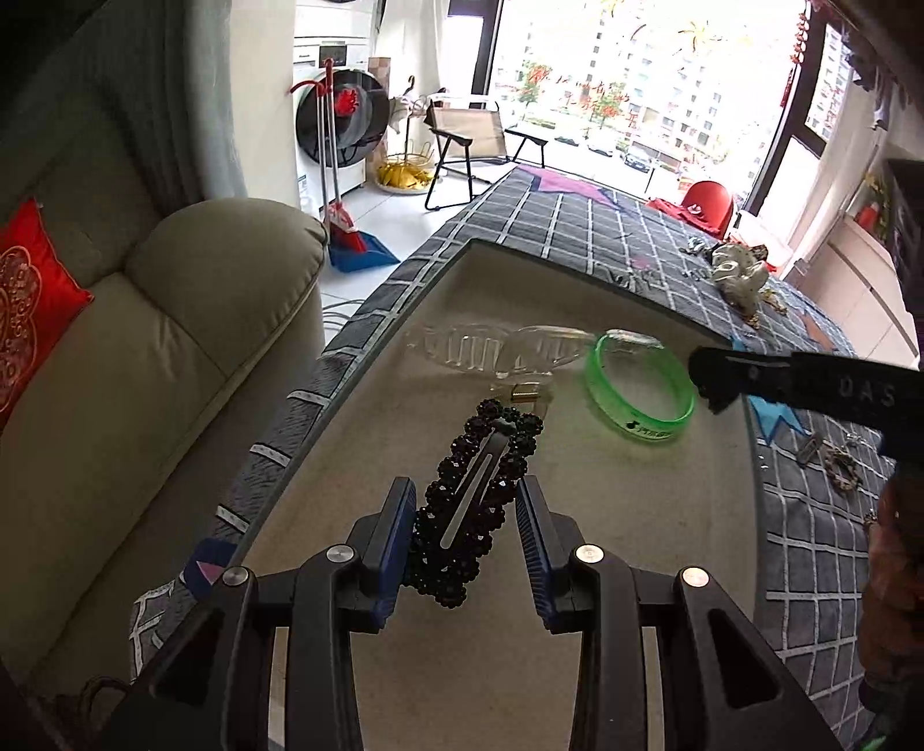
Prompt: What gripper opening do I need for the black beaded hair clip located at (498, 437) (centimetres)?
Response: 2.8 centimetres.

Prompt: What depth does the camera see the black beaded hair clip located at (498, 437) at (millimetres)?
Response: 135 millimetres.

